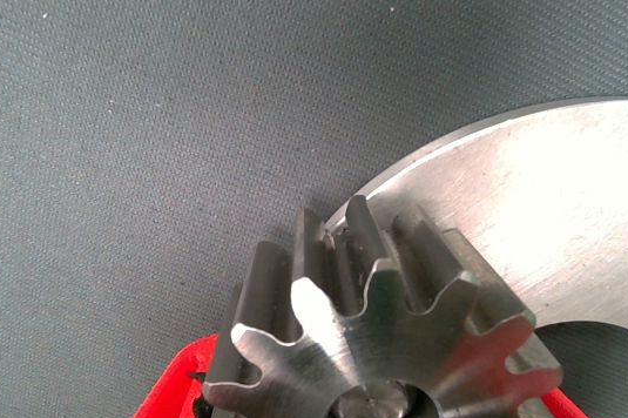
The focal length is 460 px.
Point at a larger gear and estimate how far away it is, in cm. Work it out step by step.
Pixel: (379, 376)
Opposite edges: (214, 361), (555, 361)
Apparent size = 555 − 214 = 341 px
Actual size ≈ 5.0 cm
Depth = focal length × actual size ÷ apparent size = 460 × 5.0 ÷ 341 = 6.7 cm
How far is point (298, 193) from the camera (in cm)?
9.0
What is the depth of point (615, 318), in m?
0.094
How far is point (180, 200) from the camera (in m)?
0.091
